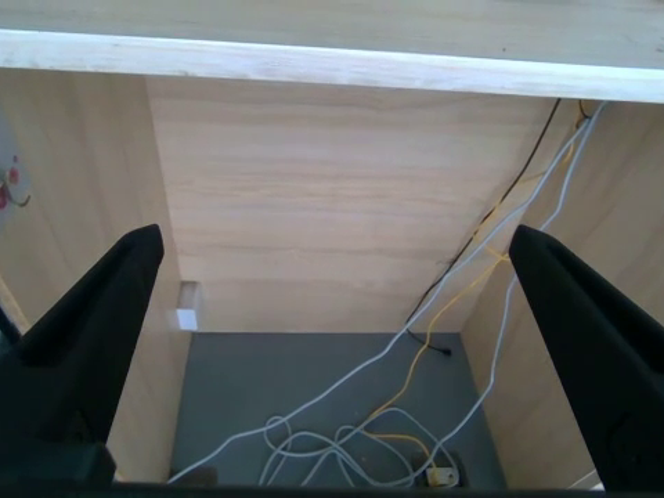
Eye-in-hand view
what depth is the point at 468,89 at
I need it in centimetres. 25.9 cm
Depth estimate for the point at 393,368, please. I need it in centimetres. 113.1 cm
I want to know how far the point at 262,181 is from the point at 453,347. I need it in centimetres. 68.0 cm
